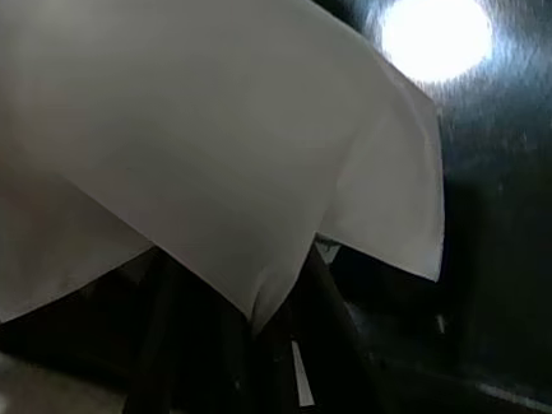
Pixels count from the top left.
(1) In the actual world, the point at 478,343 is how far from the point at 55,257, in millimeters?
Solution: They're about 105 millimeters apart.
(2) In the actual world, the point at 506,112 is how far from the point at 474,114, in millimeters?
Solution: They're about 6 millimeters apart.
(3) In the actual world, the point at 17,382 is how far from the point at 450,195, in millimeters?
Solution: They're about 110 millimeters apart.
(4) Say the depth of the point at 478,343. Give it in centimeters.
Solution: Roughly 19.2 centimeters from the viewpoint.
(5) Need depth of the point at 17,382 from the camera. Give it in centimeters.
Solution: 19.4 centimeters or so.
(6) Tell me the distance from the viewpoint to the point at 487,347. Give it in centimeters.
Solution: It's 19.2 centimeters away.
